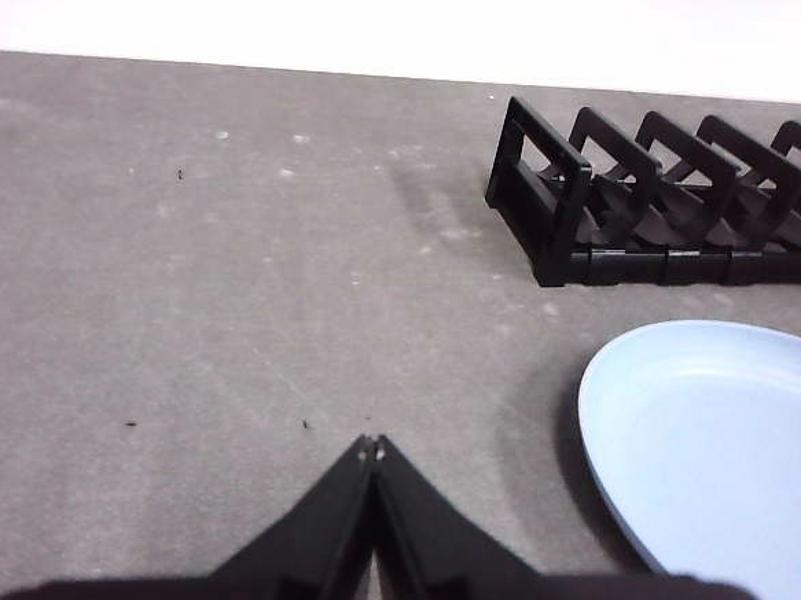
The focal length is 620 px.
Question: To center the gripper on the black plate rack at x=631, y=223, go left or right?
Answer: right

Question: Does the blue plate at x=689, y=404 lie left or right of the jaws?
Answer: right

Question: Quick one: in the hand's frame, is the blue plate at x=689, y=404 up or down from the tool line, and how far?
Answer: 70 millimetres down

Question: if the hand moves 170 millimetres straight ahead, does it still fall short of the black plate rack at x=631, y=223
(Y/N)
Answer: Y

